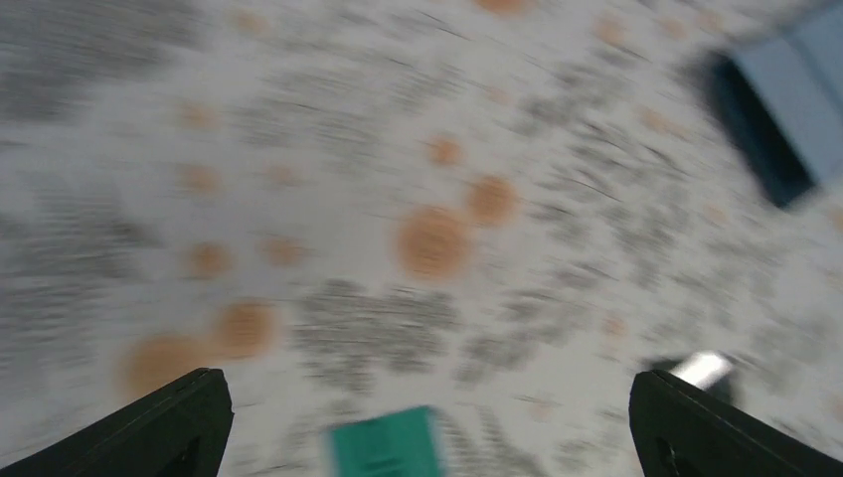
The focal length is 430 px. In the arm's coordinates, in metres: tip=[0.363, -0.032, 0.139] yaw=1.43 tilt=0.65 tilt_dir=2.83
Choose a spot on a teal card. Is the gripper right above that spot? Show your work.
Teal card: at (383, 452)
Where the gripper would land: (401, 355)
Gap right in the picture ≈ -0.009 m
Gap up in the picture ≈ -0.047 m
Picture right, in the arm's axes = (cos(yaw), sin(yaw)) = (cos(1.43), sin(1.43)) = (0.140, 0.990)
Picture up, in the arm's axes = (-sin(yaw), cos(yaw)) = (-0.990, 0.140)
Move = gap right × picture right + gap up × picture up = -0.009 × (0.140, 0.990) + (-0.047) × (-0.990, 0.140) = (0.045, -0.015) m
Goal = tip + move = (0.363, -0.032) + (0.045, -0.015) = (0.408, -0.047) m
Length of the move = √(0.045² + (-0.015)²) = 0.047 m
Lined up (within 0.02 m)? 0.047 ≥ 0.02, so no
